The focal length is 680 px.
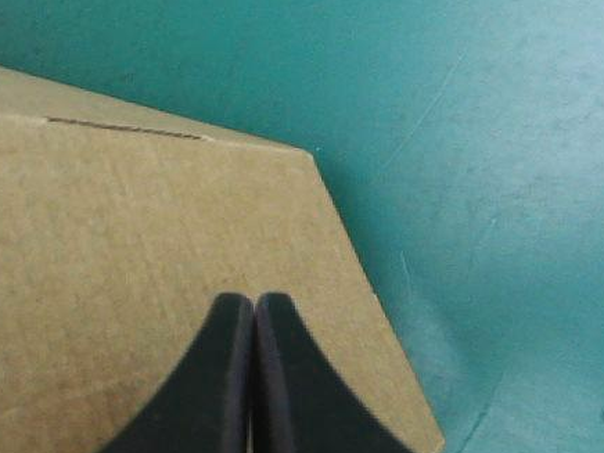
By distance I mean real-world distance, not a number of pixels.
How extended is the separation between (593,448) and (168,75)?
0.707 feet

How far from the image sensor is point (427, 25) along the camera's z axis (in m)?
0.253

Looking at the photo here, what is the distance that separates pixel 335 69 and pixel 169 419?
0.680ft

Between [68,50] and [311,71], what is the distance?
0.437 ft

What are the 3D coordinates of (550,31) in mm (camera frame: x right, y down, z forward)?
(84, -66, 235)

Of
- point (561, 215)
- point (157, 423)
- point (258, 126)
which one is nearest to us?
point (157, 423)

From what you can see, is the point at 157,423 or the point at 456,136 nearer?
the point at 157,423

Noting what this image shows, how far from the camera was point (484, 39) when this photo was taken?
0.802 feet

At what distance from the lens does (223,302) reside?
0.113 metres

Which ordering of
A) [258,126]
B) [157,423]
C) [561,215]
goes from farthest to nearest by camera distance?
[258,126]
[561,215]
[157,423]

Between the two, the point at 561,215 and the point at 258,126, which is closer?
the point at 561,215

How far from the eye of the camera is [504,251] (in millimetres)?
244

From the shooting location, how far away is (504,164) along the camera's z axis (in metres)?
0.243

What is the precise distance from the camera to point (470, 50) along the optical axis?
24.7 cm

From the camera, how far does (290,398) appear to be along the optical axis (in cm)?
8.7

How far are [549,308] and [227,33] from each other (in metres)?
0.165

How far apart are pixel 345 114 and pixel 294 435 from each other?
0.657 feet

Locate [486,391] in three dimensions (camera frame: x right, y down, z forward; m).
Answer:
(0.063, 0.056, 0.248)

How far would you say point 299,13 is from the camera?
0.274 m

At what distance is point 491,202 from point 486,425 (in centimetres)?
7.6

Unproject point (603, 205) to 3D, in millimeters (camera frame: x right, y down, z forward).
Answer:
(96, -7, 231)

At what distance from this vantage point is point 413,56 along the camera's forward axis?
255 millimetres
